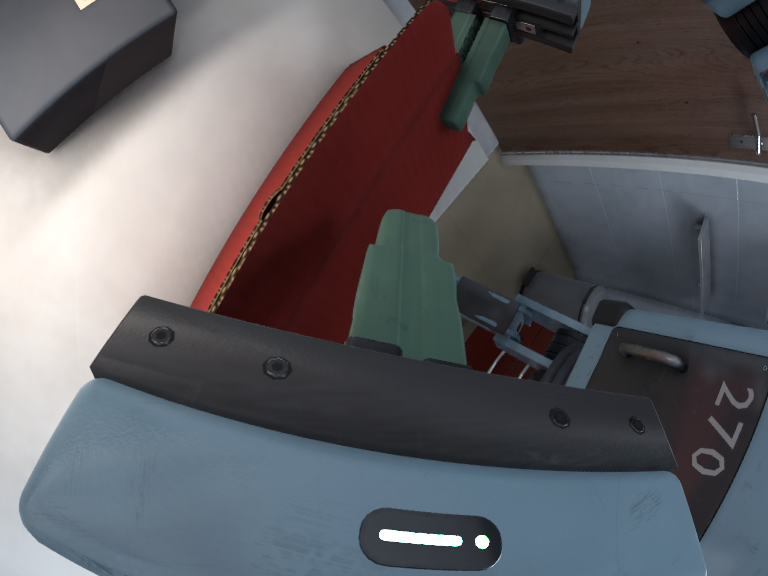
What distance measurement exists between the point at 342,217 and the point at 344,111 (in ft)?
0.169

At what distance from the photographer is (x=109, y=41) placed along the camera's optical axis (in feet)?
0.442

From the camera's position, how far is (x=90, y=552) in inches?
1.16

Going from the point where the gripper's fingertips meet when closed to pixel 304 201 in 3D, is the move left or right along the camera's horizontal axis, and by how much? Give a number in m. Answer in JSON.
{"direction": "left", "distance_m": 0.038}

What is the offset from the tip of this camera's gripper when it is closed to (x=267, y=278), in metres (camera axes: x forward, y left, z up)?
(-0.004, 0.053, -0.017)

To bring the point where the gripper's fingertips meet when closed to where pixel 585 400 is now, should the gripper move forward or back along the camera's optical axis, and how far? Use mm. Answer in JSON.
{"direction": "back", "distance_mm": 82}

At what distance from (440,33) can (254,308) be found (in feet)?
0.514

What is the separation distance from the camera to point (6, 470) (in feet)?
0.620

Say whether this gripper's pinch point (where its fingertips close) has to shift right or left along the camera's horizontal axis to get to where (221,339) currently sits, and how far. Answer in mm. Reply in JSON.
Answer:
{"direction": "left", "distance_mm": 35}

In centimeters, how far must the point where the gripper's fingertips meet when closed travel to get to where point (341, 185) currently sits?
3.6

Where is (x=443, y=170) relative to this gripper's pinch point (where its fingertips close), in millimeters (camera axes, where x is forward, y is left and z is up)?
(110, -33, 60)

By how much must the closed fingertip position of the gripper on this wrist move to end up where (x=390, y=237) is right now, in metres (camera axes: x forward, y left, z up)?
(-0.025, 0.006, -0.004)

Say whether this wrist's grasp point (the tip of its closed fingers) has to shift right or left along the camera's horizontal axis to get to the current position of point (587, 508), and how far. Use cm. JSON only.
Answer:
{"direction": "right", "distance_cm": 2.4}

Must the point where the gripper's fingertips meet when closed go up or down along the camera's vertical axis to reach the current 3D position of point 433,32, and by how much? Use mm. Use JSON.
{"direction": "up", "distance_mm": 102}

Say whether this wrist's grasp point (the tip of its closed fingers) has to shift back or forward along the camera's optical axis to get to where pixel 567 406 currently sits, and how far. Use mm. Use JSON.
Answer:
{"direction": "back", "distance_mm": 84}

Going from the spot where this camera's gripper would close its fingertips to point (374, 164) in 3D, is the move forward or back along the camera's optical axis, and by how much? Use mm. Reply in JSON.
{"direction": "forward", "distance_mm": 26}

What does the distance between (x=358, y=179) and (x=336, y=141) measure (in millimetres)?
30

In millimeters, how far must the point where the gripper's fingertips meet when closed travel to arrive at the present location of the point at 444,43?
110

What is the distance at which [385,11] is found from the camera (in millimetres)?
282

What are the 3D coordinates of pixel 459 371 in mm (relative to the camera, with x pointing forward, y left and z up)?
(68, -14, -15)
